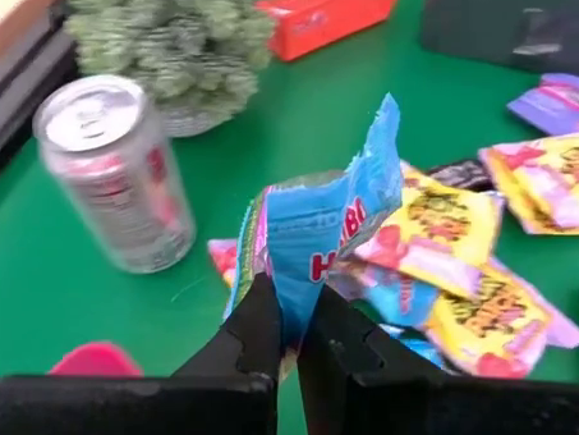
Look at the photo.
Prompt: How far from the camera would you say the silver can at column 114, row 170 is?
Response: 20 centimetres

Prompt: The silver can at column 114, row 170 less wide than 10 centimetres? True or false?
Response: true

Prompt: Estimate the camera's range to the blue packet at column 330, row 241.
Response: 8 centimetres

